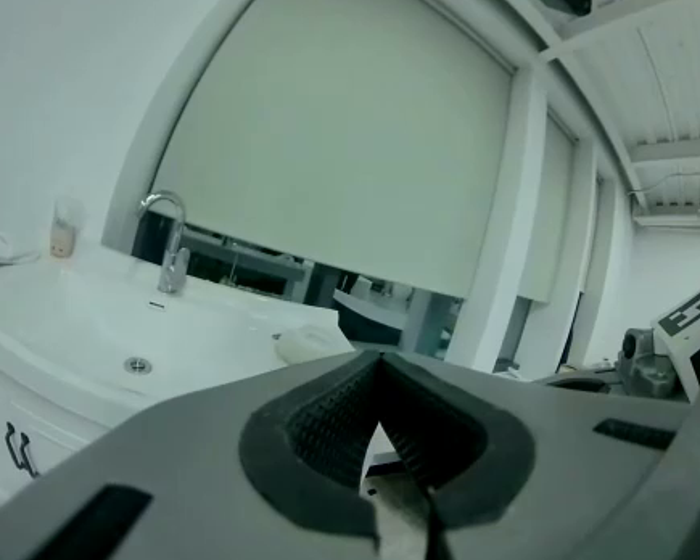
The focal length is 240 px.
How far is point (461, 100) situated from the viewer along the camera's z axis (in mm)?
992

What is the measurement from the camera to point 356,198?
37.03 inches

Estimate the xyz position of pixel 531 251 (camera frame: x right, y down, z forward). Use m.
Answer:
(1.281, -0.157, 1.446)

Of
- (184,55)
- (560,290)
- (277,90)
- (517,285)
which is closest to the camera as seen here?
(184,55)

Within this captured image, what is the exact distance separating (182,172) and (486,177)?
144.8 cm

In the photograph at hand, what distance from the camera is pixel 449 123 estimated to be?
1.001 m

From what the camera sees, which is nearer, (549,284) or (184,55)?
(184,55)

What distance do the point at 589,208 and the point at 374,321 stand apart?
78.59 inches

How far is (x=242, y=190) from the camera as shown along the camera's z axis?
0.796 meters

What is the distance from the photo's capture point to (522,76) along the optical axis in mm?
1035

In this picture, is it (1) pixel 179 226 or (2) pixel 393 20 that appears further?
(2) pixel 393 20

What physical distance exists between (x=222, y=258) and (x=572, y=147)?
2.955m

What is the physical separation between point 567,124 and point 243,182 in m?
2.464

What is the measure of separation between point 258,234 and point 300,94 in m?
0.567

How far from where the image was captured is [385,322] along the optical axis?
1.781 metres

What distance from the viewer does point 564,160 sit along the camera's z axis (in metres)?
1.441

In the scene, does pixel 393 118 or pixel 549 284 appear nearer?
pixel 393 118

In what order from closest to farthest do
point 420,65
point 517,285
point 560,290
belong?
point 420,65, point 517,285, point 560,290

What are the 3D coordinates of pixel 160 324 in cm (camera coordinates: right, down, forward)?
(-42.1, 11.2, 48.3)

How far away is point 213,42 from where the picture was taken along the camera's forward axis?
57.7cm

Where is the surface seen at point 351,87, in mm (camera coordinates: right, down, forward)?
(-8, -791, 813)

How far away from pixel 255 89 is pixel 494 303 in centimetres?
147.2

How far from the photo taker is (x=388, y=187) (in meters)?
0.974
